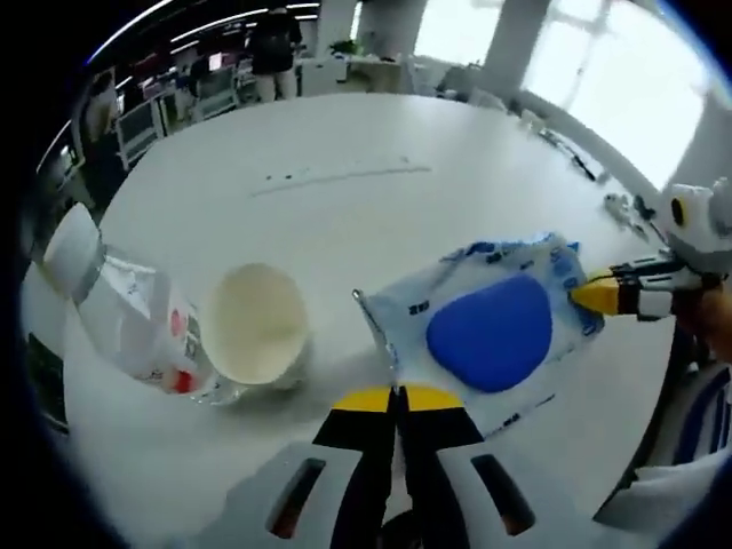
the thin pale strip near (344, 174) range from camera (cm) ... 34.0
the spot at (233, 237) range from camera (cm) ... 24.7
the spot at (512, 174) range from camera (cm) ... 44.6
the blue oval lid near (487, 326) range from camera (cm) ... 15.1
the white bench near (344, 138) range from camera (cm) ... 41.8
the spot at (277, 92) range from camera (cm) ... 174.5
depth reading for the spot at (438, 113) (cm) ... 62.9
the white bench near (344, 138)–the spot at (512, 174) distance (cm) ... 36.5
